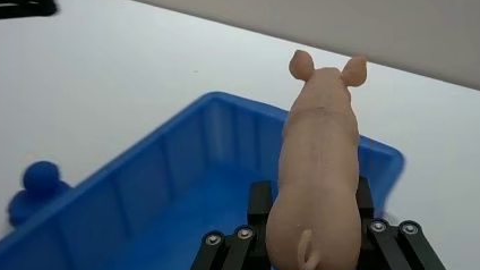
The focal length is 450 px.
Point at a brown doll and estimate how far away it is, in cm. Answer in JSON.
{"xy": [314, 221], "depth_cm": 13.8}
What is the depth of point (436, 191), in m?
0.40
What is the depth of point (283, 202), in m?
0.14
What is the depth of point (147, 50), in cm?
61.7
